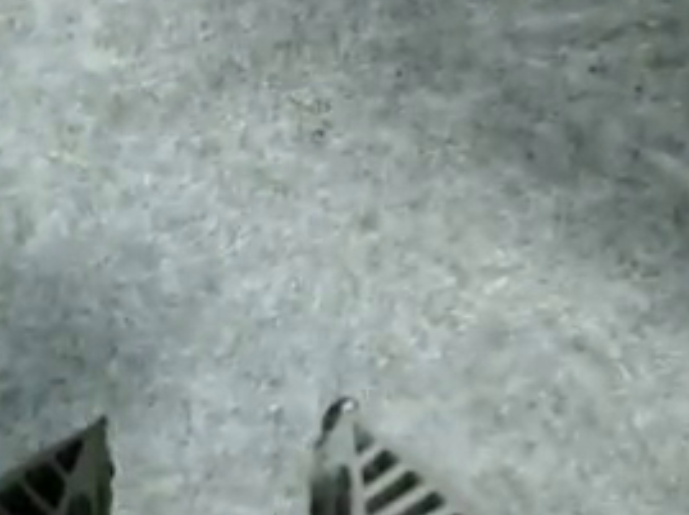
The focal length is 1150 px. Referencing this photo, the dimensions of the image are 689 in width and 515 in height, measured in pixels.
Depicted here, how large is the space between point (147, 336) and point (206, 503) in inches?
1.18

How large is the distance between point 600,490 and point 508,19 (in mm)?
80

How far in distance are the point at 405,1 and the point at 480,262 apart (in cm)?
4.9

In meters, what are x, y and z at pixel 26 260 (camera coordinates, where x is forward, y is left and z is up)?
(0.200, 0.056, 0.000)

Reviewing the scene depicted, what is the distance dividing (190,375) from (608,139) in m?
0.079

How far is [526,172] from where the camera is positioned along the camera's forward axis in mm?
199

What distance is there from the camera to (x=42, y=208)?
7.98 inches

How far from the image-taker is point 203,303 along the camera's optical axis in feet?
0.643

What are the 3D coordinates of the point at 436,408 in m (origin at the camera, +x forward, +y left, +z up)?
(0.190, -0.015, -0.024)

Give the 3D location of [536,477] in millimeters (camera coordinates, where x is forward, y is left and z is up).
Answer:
(186, -30, -34)

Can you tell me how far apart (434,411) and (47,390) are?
65 millimetres

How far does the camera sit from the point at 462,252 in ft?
0.644

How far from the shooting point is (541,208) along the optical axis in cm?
19.8

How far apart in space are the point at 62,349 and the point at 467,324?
6.8cm

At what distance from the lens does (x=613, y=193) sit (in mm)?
198

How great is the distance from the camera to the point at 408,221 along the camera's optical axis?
0.650 feet

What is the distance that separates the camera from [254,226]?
199mm

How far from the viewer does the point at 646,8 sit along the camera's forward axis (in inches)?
8.09
